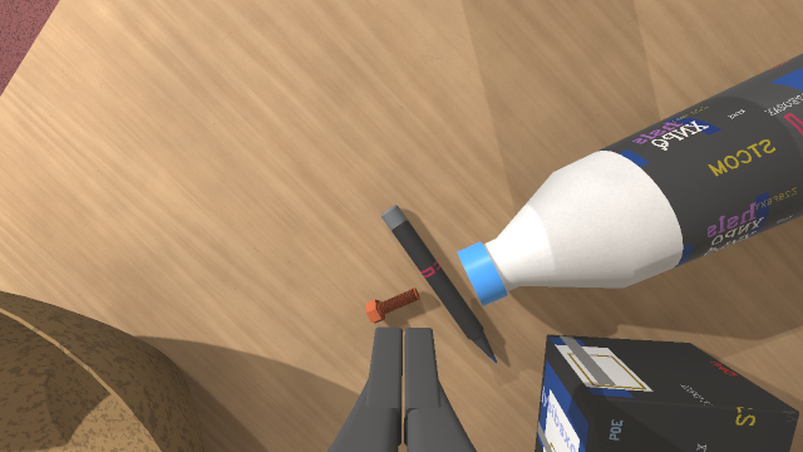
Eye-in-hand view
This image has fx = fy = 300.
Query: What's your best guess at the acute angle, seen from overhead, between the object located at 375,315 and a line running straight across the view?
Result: Approximately 26°.
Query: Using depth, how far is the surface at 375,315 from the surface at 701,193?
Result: Approximately 16.0 centimeters.
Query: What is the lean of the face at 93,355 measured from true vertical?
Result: Approximately 28°.
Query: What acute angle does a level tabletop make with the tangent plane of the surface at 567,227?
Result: Approximately 36°.
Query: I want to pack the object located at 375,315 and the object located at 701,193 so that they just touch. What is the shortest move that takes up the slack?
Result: Approximately 3.4 centimeters.
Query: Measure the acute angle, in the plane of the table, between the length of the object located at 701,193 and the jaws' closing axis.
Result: Approximately 27°.
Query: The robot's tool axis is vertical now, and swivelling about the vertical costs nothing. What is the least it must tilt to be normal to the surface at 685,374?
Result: Approximately 90°.
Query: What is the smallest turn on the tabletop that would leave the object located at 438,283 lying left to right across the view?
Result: Approximately 55°.
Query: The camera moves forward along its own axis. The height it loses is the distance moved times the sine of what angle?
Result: Approximately 80°.
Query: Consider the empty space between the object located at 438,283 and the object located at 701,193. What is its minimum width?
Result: Approximately 1.5 centimeters.
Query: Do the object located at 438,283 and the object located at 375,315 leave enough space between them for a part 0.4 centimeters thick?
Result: Yep.
